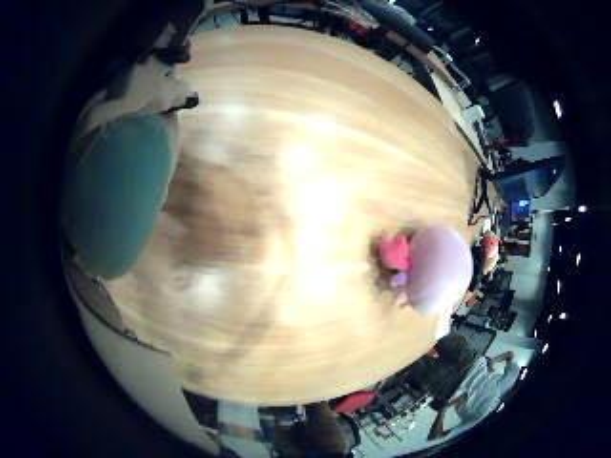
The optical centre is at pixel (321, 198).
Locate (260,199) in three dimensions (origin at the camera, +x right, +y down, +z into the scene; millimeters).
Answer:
(-55, -11, 130)

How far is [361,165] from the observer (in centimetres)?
16.5

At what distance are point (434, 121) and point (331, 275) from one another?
15.12 inches

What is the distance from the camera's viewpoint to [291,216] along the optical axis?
138mm

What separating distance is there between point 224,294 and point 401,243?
0.629 feet

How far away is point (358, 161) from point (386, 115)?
10.9 centimetres

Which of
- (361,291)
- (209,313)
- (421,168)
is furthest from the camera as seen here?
(421,168)

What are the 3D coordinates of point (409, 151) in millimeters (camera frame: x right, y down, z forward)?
(145, -95, 194)

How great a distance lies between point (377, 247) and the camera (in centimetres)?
16.7

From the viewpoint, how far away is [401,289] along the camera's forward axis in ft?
0.444

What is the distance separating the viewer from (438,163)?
0.223m

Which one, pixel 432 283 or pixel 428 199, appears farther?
pixel 428 199

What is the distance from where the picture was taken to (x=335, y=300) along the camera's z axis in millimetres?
149

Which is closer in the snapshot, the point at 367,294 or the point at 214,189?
the point at 214,189

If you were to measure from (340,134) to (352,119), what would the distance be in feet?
0.110

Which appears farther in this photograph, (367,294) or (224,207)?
(367,294)

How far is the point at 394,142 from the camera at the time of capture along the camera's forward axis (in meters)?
0.185

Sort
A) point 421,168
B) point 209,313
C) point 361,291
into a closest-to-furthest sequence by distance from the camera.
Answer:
point 209,313 → point 361,291 → point 421,168

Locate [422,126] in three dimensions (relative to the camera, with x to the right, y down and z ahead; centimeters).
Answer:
(20.4, -16.6, 21.5)

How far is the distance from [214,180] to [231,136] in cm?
4.8

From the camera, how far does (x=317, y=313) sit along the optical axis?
143 mm

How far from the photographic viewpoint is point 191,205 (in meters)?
0.109

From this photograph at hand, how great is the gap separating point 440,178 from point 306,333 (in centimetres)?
33.5
